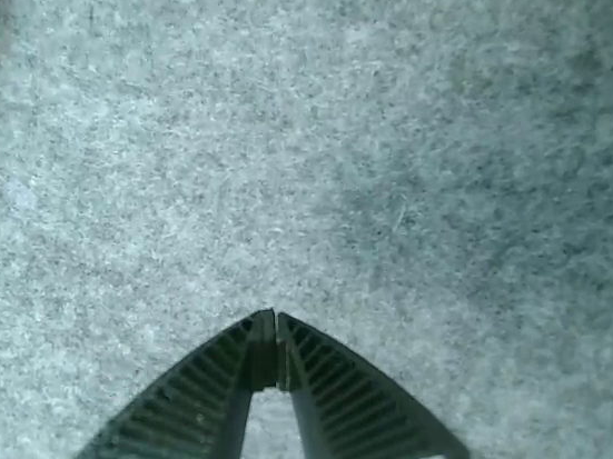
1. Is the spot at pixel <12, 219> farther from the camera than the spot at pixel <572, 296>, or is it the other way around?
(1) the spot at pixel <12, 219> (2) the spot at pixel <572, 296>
1
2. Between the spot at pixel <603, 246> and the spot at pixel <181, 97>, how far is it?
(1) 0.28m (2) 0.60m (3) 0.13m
3
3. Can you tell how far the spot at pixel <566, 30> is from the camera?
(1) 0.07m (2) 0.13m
2
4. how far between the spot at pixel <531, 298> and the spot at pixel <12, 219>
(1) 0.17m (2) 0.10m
1
